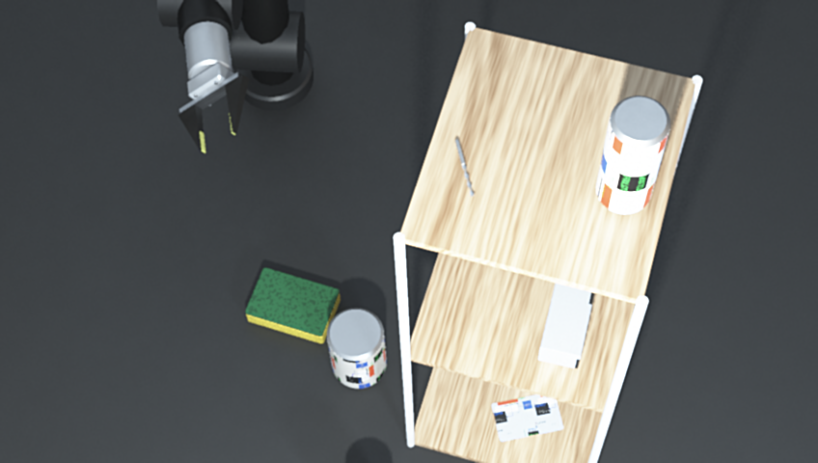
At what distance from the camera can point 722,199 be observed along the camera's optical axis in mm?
2056

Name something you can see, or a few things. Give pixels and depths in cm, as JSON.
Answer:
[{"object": "sponge", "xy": [292, 305], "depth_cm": 196.0}]

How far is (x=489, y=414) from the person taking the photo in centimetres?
190.7

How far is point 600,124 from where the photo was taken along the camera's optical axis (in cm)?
140.5

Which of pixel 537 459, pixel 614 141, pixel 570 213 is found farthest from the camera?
pixel 537 459

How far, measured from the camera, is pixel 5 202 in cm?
207.6

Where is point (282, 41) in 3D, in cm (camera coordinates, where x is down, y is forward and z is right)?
(-26.8, 202.6, -17.9)

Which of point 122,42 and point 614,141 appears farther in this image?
point 122,42

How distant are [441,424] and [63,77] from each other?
0.796 metres

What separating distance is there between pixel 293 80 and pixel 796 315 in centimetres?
79.5

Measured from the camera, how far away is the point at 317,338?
6.399 ft

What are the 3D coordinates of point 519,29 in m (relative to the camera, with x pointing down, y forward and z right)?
(-0.309, 2.194, 0.169)

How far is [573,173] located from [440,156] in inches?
5.10

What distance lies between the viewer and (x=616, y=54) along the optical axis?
7.120 ft

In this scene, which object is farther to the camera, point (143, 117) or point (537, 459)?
point (143, 117)

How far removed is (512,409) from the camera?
75.14 inches

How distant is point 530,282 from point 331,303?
0.389 m

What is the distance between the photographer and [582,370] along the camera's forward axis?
63.43 inches
